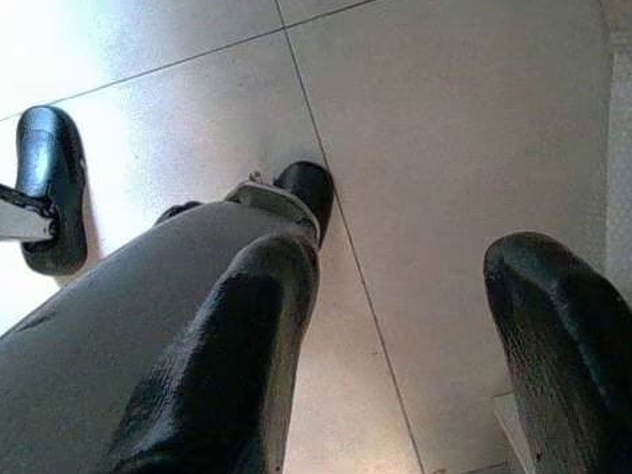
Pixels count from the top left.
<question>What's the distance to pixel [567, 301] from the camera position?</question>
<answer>About 71 millimeters from the camera.</answer>
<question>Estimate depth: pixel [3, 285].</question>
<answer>Pixel [3, 285] sits about 683 millimeters away.</answer>
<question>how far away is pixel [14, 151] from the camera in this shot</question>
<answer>Around 647 millimeters.</answer>
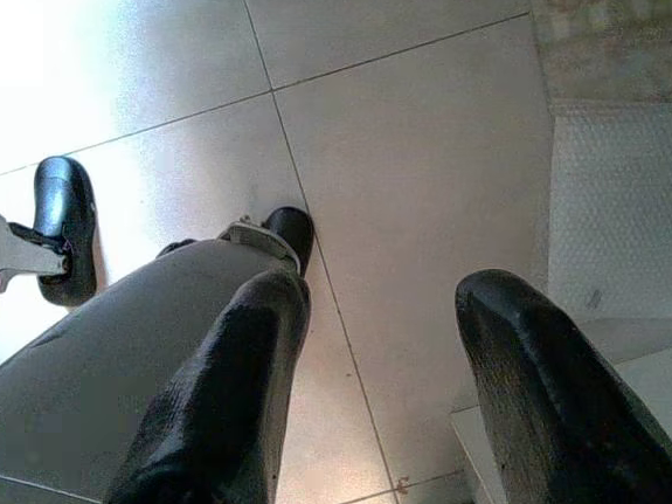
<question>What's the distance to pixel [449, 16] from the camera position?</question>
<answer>About 591 millimeters from the camera.</answer>
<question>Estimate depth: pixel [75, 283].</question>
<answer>Pixel [75, 283] sits about 630 millimeters away.</answer>
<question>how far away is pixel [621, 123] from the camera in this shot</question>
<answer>Around 610 millimeters.</answer>
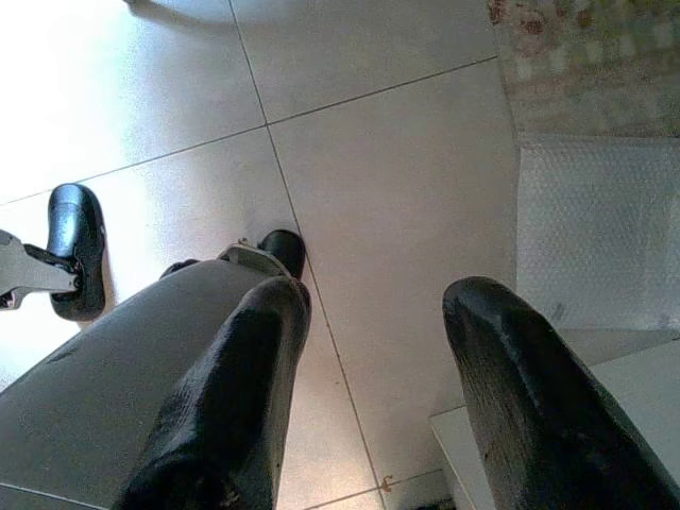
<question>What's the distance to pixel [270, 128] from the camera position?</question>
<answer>About 611 millimeters from the camera.</answer>
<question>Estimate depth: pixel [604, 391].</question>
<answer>Pixel [604, 391] sits about 63 millimeters away.</answer>
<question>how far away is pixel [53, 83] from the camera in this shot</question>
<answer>Around 594 millimeters.</answer>
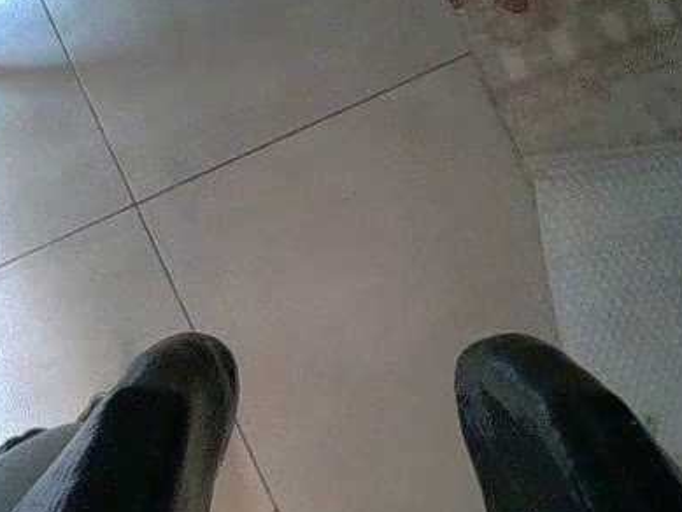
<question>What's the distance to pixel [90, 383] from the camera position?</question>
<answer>About 616 millimeters from the camera.</answer>
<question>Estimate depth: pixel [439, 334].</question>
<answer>Pixel [439, 334] sits about 664 millimeters away.</answer>
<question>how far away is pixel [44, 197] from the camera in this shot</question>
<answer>Around 627 millimeters.</answer>
